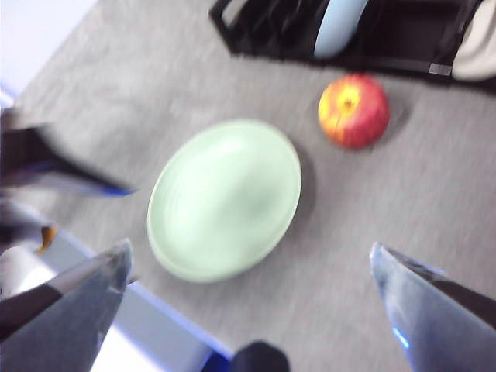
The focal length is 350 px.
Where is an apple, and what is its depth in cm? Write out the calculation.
Pixel: (353, 106)
Endpoints: (338, 79), (370, 143)
Apparent span = √((370 − 338)² + (143 − 79)²) = 72 px
True span ≈ 7.5 cm
Depth = focal length × true span / apparent span = 350 × 7.5 / 72 = 36.5 cm
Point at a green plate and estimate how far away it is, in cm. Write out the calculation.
Pixel: (225, 198)
Endpoints: (179, 276), (268, 126)
Apparent span = √((268 − 179)² + (276 − 126)²) = 174 px
True span ≈ 21.1 cm
Depth = focal length × true span / apparent span = 350 × 21.1 / 174 = 42.4 cm
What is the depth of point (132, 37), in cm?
70.4
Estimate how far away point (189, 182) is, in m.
0.47
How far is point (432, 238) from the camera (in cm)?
32.5
